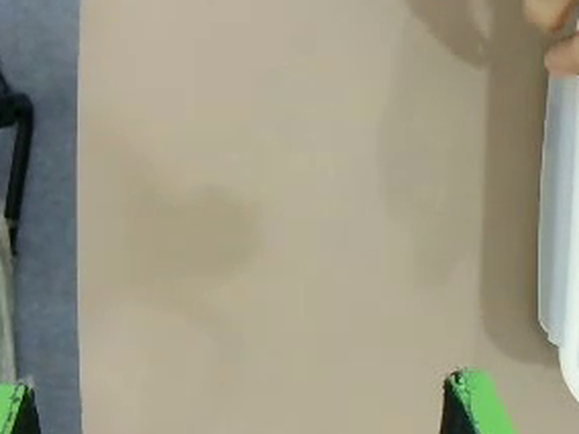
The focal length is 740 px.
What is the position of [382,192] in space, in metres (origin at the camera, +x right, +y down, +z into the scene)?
(0.043, -0.011, 0.337)

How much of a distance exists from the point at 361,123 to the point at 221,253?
0.287ft

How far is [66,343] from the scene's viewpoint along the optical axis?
1203 mm

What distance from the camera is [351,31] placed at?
1.059ft

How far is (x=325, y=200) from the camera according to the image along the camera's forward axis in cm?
33.6

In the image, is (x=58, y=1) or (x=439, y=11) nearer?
(x=439, y=11)

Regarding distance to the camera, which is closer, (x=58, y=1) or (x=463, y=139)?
(x=463, y=139)

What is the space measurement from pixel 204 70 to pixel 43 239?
923mm

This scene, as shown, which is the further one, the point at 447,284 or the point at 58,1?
the point at 58,1

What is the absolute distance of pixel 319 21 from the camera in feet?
1.054

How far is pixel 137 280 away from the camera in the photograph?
338 mm

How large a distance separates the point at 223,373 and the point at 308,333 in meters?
0.046

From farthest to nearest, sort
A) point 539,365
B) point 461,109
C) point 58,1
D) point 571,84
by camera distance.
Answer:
point 58,1 > point 539,365 > point 461,109 > point 571,84

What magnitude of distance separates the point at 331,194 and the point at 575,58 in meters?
0.130

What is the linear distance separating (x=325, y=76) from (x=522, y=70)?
94 mm

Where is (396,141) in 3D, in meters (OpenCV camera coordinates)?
(0.049, -0.034, 0.333)

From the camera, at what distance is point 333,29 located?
1.057 ft

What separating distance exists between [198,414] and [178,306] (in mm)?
56

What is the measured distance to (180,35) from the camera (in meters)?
0.319

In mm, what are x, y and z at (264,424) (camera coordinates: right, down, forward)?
(-12, 102, 355)

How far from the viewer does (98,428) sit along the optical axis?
1.152ft

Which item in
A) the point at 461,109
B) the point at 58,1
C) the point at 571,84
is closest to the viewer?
the point at 571,84

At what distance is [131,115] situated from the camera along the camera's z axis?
1.063 feet
